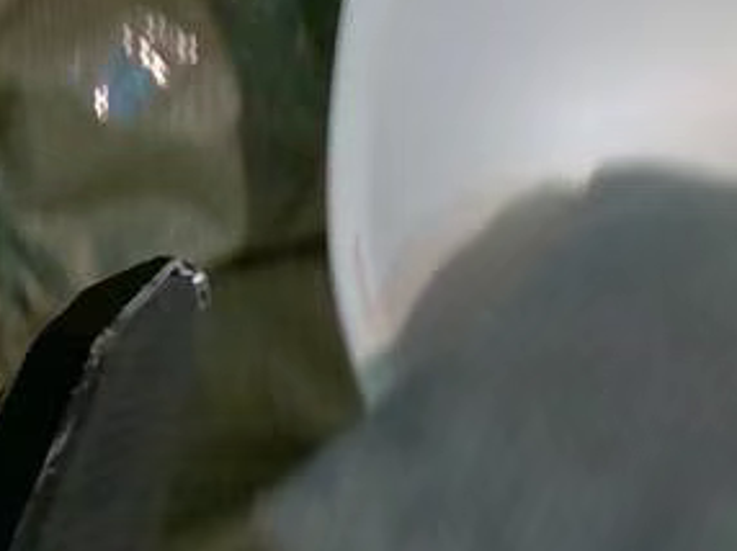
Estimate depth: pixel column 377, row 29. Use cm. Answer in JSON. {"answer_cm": 33.3}
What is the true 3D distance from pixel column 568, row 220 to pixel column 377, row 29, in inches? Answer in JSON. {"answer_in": 5.5}
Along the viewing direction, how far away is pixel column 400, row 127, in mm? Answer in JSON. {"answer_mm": 371}
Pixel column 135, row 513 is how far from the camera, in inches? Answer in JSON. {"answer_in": 3.8}
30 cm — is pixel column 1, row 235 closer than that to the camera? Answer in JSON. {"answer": false}
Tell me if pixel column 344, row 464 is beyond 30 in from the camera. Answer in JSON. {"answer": false}
